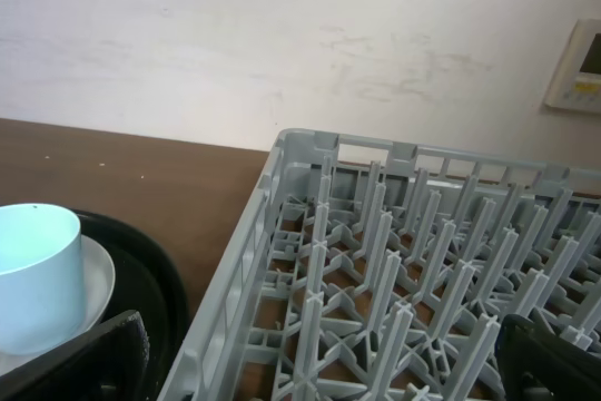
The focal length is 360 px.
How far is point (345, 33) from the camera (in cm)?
52.9
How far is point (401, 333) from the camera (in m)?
0.22
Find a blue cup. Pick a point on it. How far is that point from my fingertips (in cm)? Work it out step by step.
Where the fingertips would meet: at (315, 332), depth ≈ 9.5 cm
Blue cup: at (23, 274), depth ≈ 20.5 cm
Ahead = object depth - fingertip depth = 20.5 - 9.5 = 11.0 cm
Right of the fingertips ≈ -16.8 cm
Down from the fingertips ≈ 0.8 cm
Distance = sqrt(ahead^2 + right^2 + down^2) = sqrt(11.0^2 + (-16.8)^2 + 0.8^2) = 20.1 cm
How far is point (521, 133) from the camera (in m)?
0.59
